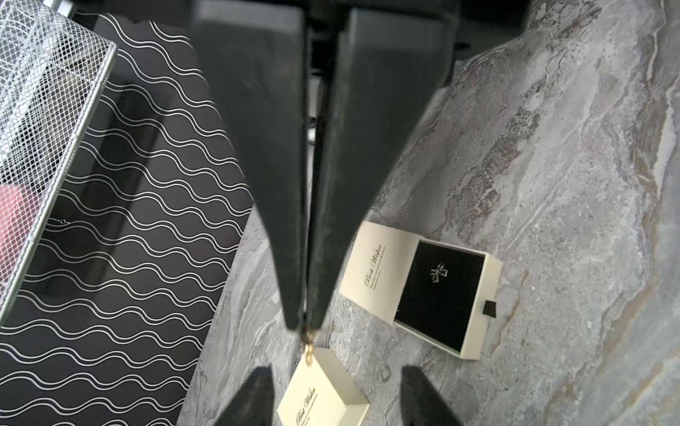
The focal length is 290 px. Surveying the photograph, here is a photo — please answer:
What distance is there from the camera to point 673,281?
0.553 feet

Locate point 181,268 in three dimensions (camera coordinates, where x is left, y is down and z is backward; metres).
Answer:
(0.330, 0.107, -0.608)

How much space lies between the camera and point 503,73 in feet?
0.961

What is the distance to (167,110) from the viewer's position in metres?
0.570

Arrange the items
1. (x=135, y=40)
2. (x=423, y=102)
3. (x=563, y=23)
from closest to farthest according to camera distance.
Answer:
(x=423, y=102) < (x=563, y=23) < (x=135, y=40)

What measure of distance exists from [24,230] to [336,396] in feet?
1.465

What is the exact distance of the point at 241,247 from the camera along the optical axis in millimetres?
628

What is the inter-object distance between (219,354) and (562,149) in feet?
1.945

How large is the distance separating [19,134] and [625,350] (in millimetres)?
668

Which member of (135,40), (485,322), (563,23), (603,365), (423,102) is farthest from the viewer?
(135,40)

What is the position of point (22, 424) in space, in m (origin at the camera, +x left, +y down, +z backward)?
(0.532, 0.332, -0.484)

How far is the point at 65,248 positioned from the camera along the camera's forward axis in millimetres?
499

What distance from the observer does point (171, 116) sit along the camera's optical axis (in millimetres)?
576

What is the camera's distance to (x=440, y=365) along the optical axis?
0.816 feet

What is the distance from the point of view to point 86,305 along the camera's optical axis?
0.522 meters

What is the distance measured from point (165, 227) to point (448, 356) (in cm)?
56.3

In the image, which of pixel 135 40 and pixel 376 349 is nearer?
pixel 376 349

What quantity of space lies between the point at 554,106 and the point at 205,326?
0.697 meters

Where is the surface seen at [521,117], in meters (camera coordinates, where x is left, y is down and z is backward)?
(-0.162, -0.080, -0.265)

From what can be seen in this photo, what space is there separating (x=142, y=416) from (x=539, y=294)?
736 millimetres

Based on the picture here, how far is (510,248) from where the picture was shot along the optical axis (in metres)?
0.238

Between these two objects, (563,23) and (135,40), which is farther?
(135,40)

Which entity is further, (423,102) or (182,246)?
(182,246)
